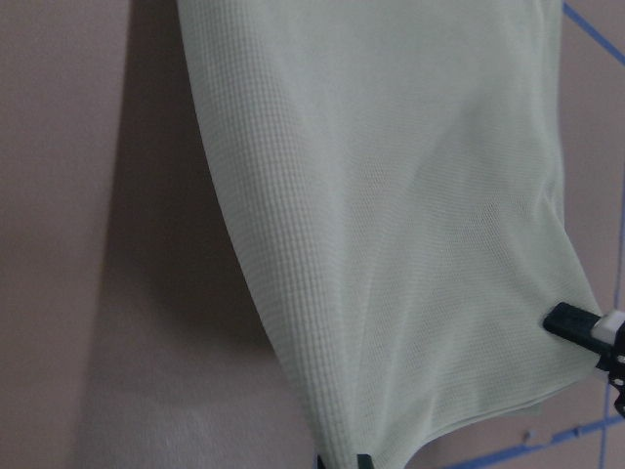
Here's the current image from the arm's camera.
In this photo, of the surface at (311, 369) and the surface at (113, 198), the one closer to the camera is the surface at (311, 369).
The distance from the surface at (175, 234) to the surface at (81, 254) is 43 mm.
A string stretched from the surface at (100, 160) to the surface at (113, 198) would measure 18 mm.
In this image, the depth of the surface at (81, 254) is roughly 203 mm.
Along the camera's viewing axis, the surface at (158, 355) is 224 mm out.
The estimated depth of the surface at (196, 398) from the camera is 236 mm.
Taking depth into account, the surface at (311, 369) and the surface at (196, 398) are 124 mm apart.
